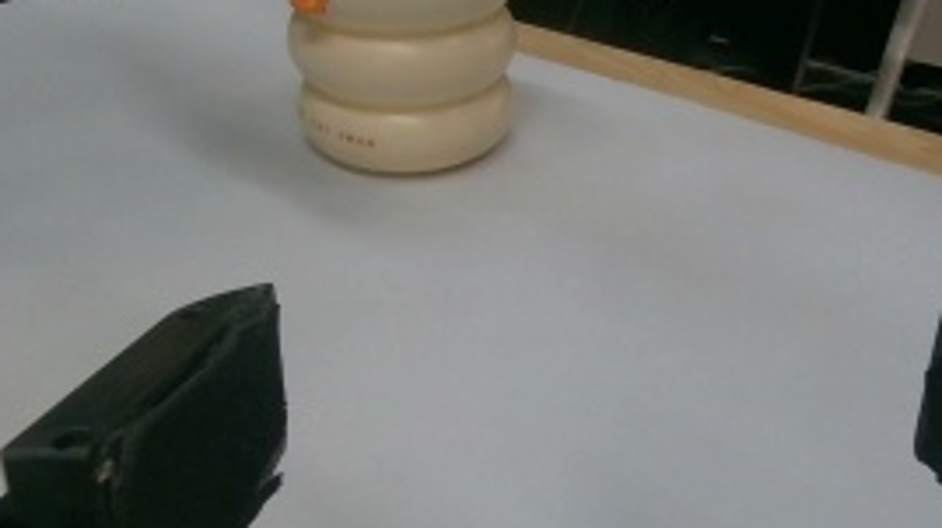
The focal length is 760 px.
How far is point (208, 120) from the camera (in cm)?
38.7
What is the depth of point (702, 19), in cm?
203.0
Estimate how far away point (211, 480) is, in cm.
7.4
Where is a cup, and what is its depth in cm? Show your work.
Location: (397, 33)
Endpoints: (288, 38), (513, 38)
Span in pixels = 513 − 288 = 225 px
Actual span ≈ 9.6 cm
Depth = focal length × actual span / span in pixels = 760 × 9.6 / 225 = 32.4 cm
